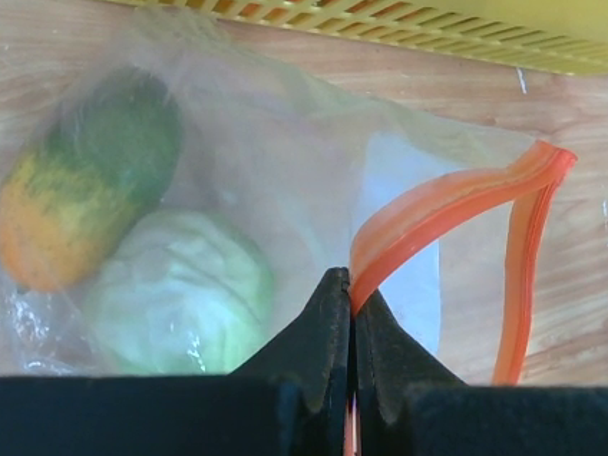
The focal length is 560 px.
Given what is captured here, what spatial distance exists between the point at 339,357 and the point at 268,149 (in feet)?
0.904

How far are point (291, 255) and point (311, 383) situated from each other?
0.280 metres

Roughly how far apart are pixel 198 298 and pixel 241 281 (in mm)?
22

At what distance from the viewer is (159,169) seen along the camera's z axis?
30.0 centimetres

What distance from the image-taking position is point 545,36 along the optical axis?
1.015ft

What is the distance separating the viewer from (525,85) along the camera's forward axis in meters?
0.433

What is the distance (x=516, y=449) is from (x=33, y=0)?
1.140ft

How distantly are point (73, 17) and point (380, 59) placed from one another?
19.3 cm

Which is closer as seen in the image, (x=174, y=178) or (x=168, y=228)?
(x=168, y=228)

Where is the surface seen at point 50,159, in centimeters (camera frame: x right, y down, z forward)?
(-11.9, -3.2, 27.4)

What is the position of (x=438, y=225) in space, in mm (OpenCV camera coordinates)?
(32, 0, 131)

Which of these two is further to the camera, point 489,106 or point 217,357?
point 489,106

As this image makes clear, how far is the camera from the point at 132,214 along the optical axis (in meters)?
0.283

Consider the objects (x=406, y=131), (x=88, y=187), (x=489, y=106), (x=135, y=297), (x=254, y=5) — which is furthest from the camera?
(x=489, y=106)

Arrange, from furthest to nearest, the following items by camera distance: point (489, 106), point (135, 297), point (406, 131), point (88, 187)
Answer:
point (489, 106), point (406, 131), point (88, 187), point (135, 297)

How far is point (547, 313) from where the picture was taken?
45.0 cm

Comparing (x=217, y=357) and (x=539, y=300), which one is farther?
(x=539, y=300)

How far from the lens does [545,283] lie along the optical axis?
1.471 ft

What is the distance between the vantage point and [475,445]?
0.104 feet

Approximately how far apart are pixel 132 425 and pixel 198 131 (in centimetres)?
31.3

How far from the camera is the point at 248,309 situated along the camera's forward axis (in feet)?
0.880

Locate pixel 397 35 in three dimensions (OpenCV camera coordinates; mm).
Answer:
(58, -120, 341)

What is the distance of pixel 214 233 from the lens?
0.892 ft
